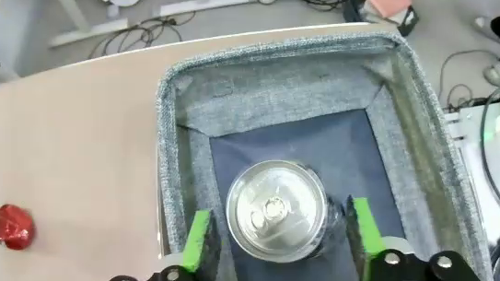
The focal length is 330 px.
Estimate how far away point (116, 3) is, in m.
1.51
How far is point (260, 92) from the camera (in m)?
0.32
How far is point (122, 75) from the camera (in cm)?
35.7
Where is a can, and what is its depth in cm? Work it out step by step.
Position in the image: (277, 201)
Endpoints: (277, 160), (277, 262)
Span in pixels = 262 − 160 = 102 px
Actual span ≈ 5.4 cm
Distance from the camera = focal length × actual span ÷ span in pixels = 330 × 5.4 ÷ 102 = 17.5 cm
